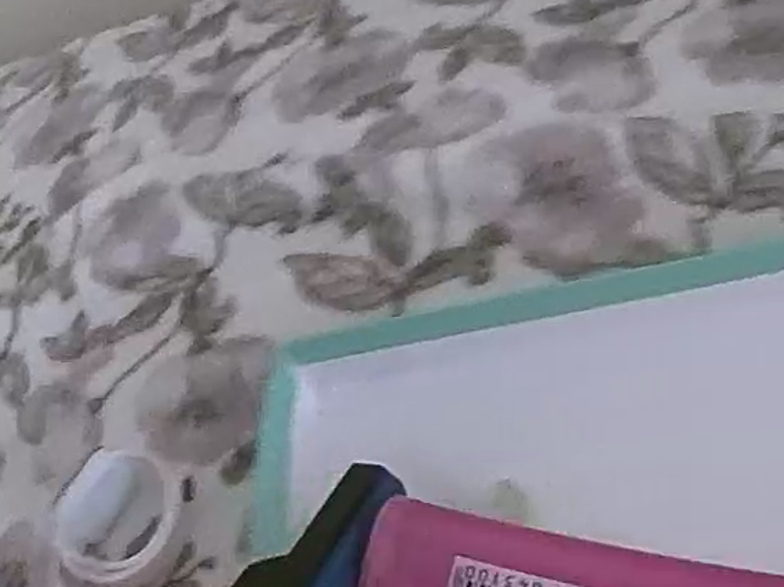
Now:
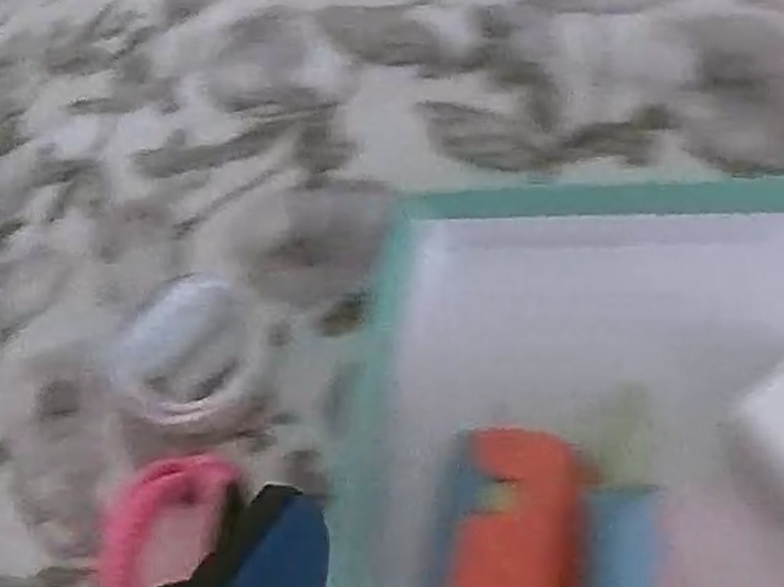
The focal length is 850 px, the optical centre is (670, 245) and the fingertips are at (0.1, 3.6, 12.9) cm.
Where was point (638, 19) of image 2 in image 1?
[468, 144]
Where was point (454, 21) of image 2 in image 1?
[302, 175]
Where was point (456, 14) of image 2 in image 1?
[304, 168]
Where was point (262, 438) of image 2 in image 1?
[189, 584]
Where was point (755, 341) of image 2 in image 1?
[608, 424]
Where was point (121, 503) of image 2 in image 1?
out of view
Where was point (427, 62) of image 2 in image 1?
[285, 218]
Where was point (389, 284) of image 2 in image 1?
[277, 428]
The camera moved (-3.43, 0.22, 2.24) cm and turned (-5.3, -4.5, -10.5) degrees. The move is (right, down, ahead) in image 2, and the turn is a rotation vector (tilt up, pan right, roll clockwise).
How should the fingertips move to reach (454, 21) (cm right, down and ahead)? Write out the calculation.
In image 1: (302, 175)
Lens distortion: too large to triangulate
Depth ≈ 32.7 cm
Right of the camera ≈ -8.8 cm
Down from the camera ≈ -9.0 cm
From the fingertips = (right, down, depth) - fingertips = (-8.8, -9.0, 32.7) - (0.1, 3.6, 12.9) = (-8.9, -12.6, 19.8) cm
Between the fingers? no
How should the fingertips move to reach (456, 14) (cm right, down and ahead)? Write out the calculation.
In image 1: (304, 168)
Lens distortion: too large to triangulate
Depth ≈ 32.8 cm
Right of the camera ≈ -8.7 cm
Down from the camera ≈ -9.4 cm
From the fingertips = (right, down, depth) - fingertips = (-8.7, -9.4, 32.8) - (0.1, 3.6, 12.9) = (-8.8, -13.0, 19.9) cm
Between the fingers? no
